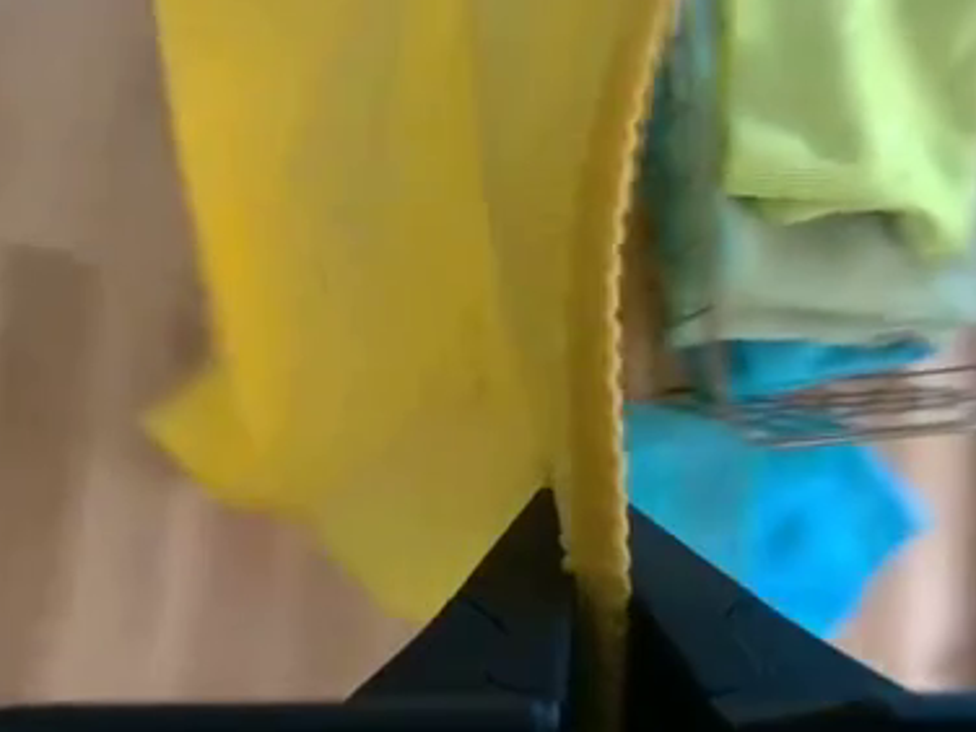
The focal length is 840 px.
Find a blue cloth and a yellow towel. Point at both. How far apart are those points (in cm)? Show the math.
Blue cloth: pixel (795, 517), depth ≈ 42.9 cm
Yellow towel: pixel (865, 11), depth ≈ 40.1 cm
Offset across the image ≈ 24.8 cm
Depth offset = 42.9 - 40.1 = 2.8 cm
Total distance = sqrt(offset across the image^2 + depth offset^2) = sqrt(24.8^2 + 2.8^2) = 25.0 cm
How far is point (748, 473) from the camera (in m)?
0.43
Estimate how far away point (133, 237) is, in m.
0.38
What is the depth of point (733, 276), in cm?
40.4
